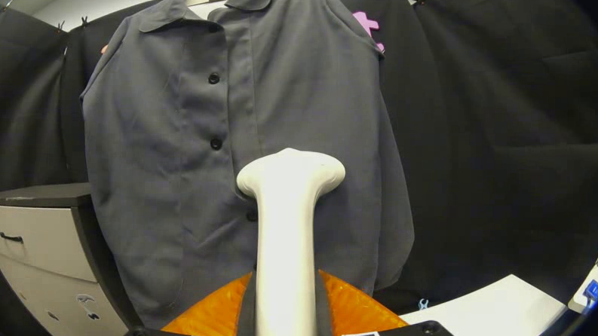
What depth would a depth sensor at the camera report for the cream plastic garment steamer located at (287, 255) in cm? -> Around 11.9 centimeters.
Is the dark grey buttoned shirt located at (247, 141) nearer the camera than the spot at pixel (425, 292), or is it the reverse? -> The dark grey buttoned shirt located at (247, 141).
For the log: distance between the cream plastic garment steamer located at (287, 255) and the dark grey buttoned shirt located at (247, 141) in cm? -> Around 20.3 centimeters.
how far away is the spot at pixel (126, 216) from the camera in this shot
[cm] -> Around 26.2 centimeters.
